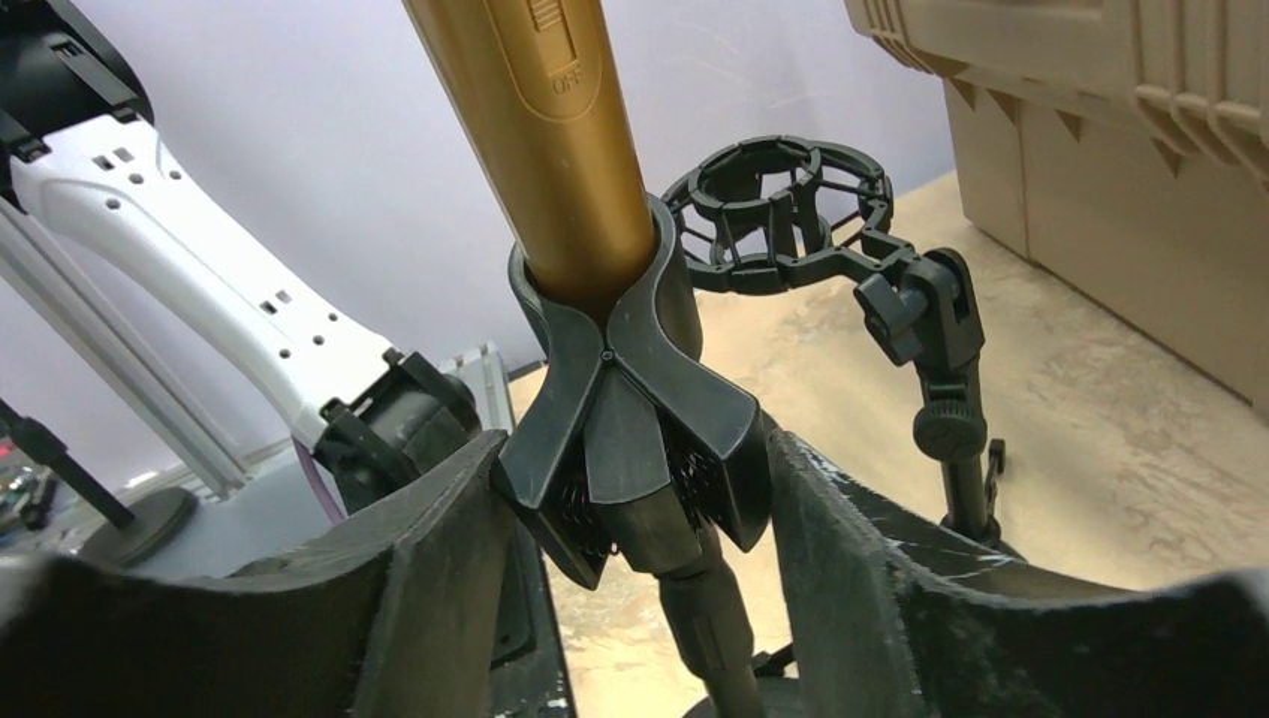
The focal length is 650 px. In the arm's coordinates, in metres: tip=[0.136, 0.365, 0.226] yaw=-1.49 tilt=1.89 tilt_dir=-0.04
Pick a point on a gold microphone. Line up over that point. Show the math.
Gold microphone: pixel (521, 51)
Where the gripper would land: (638, 483)
Error right in the image ≈ 0.012 m (measured parallel to the ground, though from here the point appears left of the landing spot)
Error up in the image ≈ 0.006 m
Image right, in the arm's axes = (cos(yaw), sin(yaw)) = (cos(-1.49), sin(-1.49)) = (0.081, -0.997)
Image up, in the arm's axes = (-sin(yaw), cos(yaw)) = (0.997, 0.081)
Move = error right · image right + error up · image up = 0.012 · (0.081, -0.997) + 0.006 · (0.997, 0.081) = (0.007, -0.011) m
Goal = tip + move = (0.136, 0.365) + (0.007, -0.011) = (0.143, 0.354) m
Distance to move = √(0.007² + (-0.011)²) = 0.013 m
Lined up before the move (within 0.02 m)? 0.013 < 0.02, so yes
